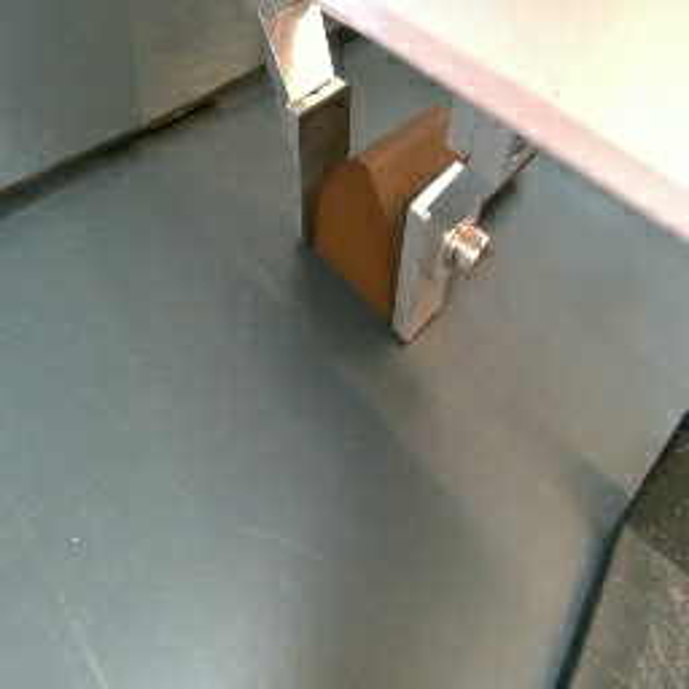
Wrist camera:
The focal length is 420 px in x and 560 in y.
Input: What's the depth to pixel column 345, row 472? [cm] Leave out the unit.
Output: 11.5
Input: For my depth test, please say which of pixel column 47, row 623 and pixel column 601, row 160 is the farther object.
Output: pixel column 47, row 623
Input: Pixel column 219, row 531 nearer to the lens than pixel column 402, row 270? Answer yes or no.
Output: yes
Input: What is the range offset of pixel column 491, row 356 behind pixel column 71, row 520? [cm] Leave out the unit.
Output: 3.3
Input: Next, the distance between pixel column 47, row 623 and pixel column 71, row 520. [cm] Leave out the unit.
Output: 1.8
Input: Quick check: how far is pixel column 219, row 531 from pixel column 402, row 270? [cm] Leave out the unit.
Output: 7.4
